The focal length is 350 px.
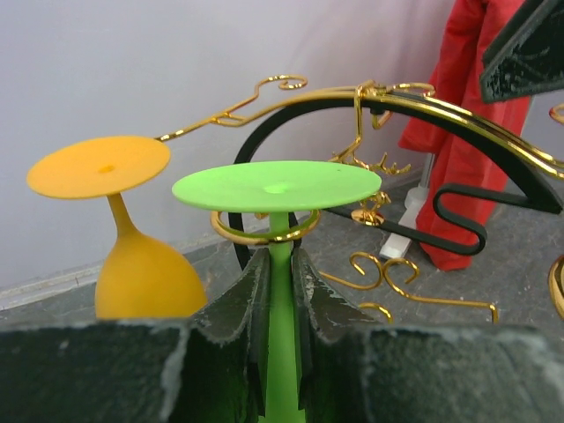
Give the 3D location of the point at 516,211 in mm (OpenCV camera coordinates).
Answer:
(410, 0, 609)

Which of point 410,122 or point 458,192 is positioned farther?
point 410,122

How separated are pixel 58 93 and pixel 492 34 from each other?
43.8 cm

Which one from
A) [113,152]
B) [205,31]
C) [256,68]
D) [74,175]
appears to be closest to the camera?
[74,175]

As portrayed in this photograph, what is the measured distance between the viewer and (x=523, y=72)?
0.137 metres

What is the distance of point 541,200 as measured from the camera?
7.01 inches

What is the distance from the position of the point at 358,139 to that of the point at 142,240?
0.156 metres

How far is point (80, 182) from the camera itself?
18.2cm

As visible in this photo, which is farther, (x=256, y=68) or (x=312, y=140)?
(x=312, y=140)

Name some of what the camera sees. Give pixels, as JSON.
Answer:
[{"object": "orange glass", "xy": [132, 272]}, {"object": "wine glass rack", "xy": [424, 101]}, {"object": "green wine glass", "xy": [275, 188]}]

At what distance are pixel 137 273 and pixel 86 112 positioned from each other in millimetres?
254

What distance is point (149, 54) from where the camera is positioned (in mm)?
382

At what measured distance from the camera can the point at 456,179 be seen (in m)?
0.420

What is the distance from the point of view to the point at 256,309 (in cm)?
8.5

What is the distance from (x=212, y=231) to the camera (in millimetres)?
537

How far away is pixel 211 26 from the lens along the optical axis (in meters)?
0.396

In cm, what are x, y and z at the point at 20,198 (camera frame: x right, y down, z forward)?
(-31.3, -1.4, 39.9)

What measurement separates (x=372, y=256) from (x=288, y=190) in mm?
394
